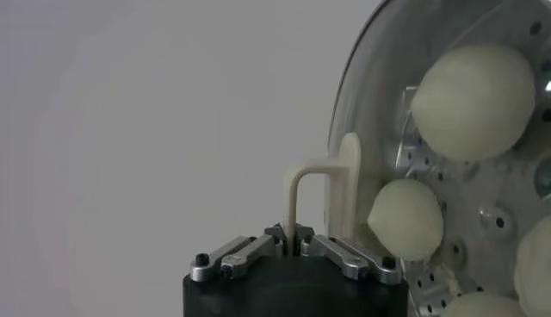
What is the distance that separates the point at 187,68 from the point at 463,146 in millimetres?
373

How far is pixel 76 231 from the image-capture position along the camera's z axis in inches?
17.75

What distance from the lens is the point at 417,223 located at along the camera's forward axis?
0.23 metres

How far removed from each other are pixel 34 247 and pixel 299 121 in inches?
18.45

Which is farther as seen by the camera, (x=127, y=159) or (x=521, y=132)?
(x=127, y=159)

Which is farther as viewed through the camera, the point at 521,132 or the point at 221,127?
the point at 221,127

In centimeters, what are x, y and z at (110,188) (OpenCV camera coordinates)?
(-26.2, 4.5, 44.4)

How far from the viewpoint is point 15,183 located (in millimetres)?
425

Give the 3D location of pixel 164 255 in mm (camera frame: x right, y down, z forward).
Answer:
(-190, 162, 476)

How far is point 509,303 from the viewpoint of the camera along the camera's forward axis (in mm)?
171

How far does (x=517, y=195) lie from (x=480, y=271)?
0.07 metres

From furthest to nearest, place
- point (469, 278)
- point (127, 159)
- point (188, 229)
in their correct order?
point (188, 229)
point (127, 159)
point (469, 278)

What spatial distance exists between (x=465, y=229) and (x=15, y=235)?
604 mm

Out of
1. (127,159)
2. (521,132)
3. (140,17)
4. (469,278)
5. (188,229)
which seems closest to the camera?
(521,132)

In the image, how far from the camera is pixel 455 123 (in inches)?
6.68

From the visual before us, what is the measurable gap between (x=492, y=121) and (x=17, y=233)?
615 millimetres

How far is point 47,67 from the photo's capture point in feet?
1.31

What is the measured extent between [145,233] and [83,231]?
0.10 metres

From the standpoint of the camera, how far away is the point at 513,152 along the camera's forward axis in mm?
180

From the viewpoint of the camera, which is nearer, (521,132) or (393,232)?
(521,132)

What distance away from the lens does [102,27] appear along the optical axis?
1.304 feet

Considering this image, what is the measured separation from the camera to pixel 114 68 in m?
0.41

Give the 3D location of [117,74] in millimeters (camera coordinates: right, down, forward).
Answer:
(-233, -124, 412)
